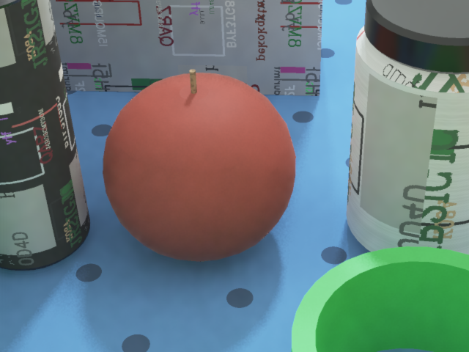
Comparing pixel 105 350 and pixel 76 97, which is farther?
pixel 76 97

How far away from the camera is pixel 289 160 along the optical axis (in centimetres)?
36.6

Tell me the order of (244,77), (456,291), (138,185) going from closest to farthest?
(456,291), (138,185), (244,77)

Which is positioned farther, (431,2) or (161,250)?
(161,250)

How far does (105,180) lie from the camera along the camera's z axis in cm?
36.9

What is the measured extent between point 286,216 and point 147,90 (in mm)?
93

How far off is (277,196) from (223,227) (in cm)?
2.7

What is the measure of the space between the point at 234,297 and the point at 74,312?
6.8cm

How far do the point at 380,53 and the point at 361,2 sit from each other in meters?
0.257

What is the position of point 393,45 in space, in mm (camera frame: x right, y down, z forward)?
(59, -48, 322)

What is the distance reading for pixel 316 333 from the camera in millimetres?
301

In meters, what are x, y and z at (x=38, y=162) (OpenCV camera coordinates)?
(-0.080, -0.005, 0.355)

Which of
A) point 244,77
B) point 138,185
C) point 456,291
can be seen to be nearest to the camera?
point 456,291

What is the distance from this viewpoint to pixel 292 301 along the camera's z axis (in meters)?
0.371

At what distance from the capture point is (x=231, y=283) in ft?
1.248

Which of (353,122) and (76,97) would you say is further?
(76,97)

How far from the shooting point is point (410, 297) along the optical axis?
0.331m

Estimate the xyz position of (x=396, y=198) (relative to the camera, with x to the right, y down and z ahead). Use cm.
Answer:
(6.6, 0.9, 35.7)

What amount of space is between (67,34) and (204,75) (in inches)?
5.49

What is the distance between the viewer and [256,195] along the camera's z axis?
351mm

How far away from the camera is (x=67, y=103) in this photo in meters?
0.365

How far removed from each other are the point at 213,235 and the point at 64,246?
0.247ft

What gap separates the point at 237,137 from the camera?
1.137 feet
